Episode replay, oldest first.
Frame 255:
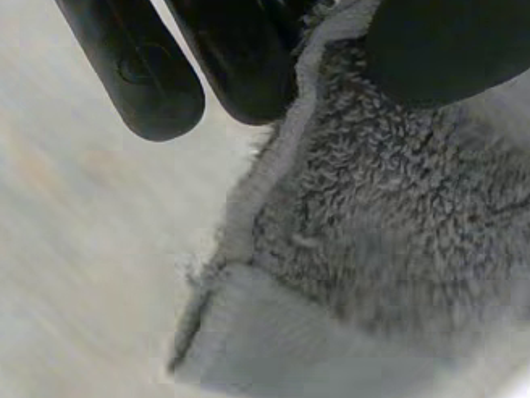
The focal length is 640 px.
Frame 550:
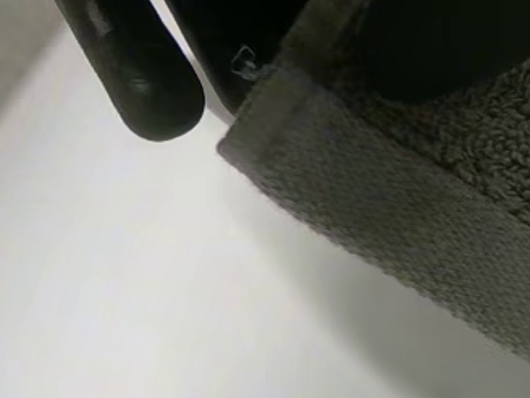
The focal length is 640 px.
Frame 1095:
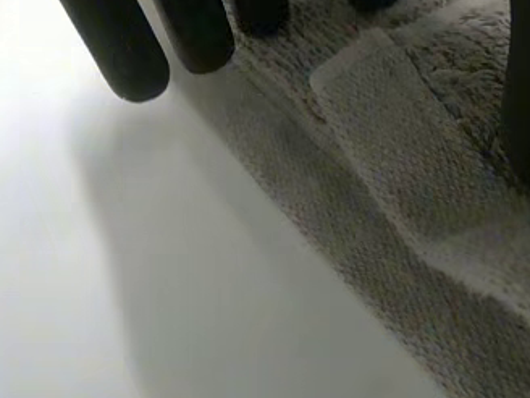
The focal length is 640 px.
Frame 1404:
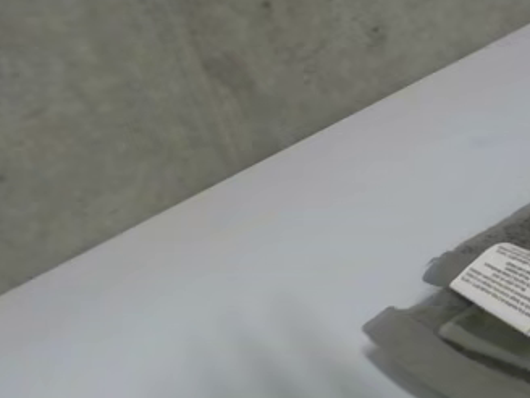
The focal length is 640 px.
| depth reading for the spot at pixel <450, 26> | 74.6 cm |
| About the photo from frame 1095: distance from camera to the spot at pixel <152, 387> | 11.6 cm |
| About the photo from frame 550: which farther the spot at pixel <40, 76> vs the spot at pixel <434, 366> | The spot at pixel <40, 76> |
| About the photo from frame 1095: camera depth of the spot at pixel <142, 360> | 12.1 cm |
